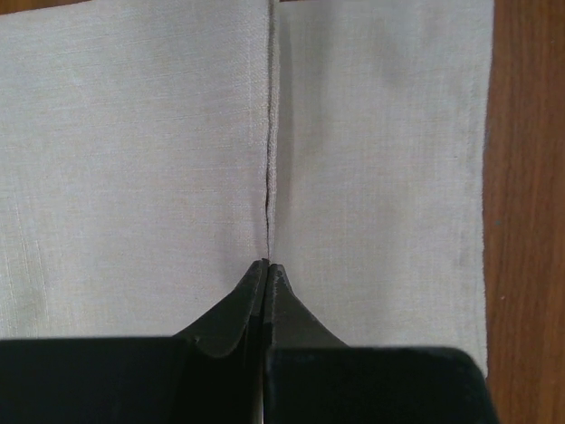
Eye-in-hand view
[INFO] point [144, 307] z distance from camera: 213 mm
[INFO] viewer distance to point [168, 50]: 194 mm
[INFO] distance from camera to point [319, 214]: 207 mm
[INFO] range to point [492, 242]: 208 mm
[INFO] point [201, 312] distance to camera: 210 mm
[INFO] viewer distance to point [105, 175]: 206 mm
[INFO] estimated depth of point [292, 88]: 200 mm
